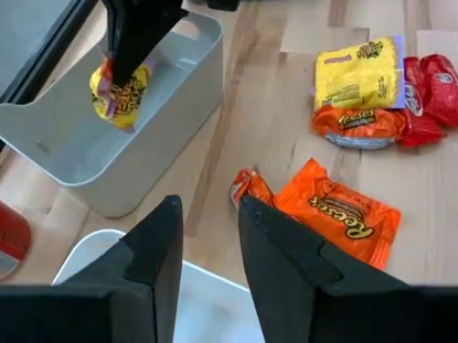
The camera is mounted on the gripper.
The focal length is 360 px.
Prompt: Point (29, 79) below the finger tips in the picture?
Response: no

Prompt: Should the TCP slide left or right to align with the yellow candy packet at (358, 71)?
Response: right

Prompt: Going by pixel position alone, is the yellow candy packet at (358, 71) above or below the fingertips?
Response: above

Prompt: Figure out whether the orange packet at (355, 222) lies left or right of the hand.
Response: right

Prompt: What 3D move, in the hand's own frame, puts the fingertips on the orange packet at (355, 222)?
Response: 12 cm right; 8 cm down; 13 cm forward

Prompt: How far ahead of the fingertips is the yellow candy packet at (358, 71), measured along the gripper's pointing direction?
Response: 23 cm

